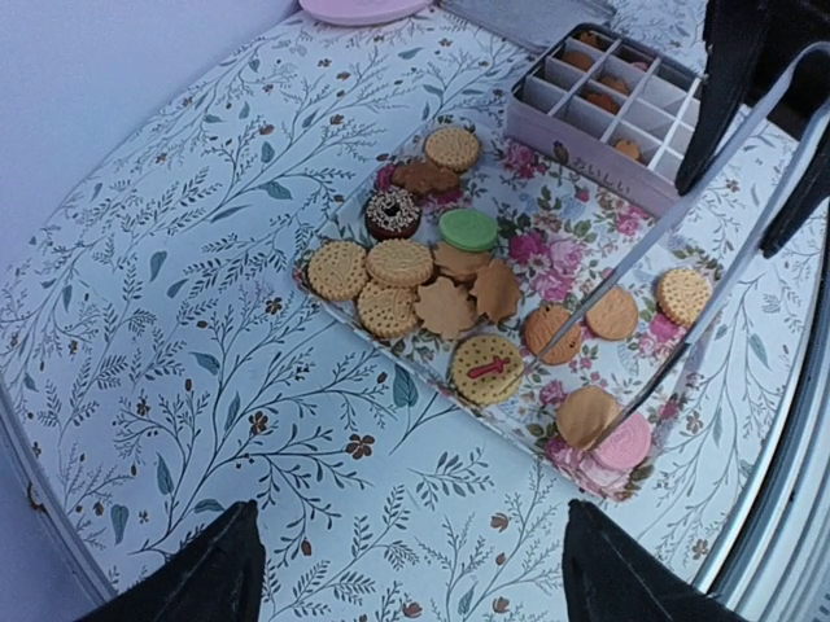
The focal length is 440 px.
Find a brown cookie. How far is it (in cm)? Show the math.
Pixel: (445, 307)
Endpoints: (433, 284), (458, 335)
Apparent size = sqrt((458 - 433)^2 + (335 - 284)^2) = 57 px
Actual size: about 3.8 cm
Depth = focal length * actual size / apparent size = 440 * 3.8 / 57 = 29.3 cm
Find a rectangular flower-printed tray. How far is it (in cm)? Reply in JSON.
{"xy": [566, 230], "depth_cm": 33.3}
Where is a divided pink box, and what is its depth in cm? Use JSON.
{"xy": [551, 117], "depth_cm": 31.5}
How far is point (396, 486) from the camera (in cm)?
27.1
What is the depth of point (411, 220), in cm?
32.7
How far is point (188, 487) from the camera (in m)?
0.28
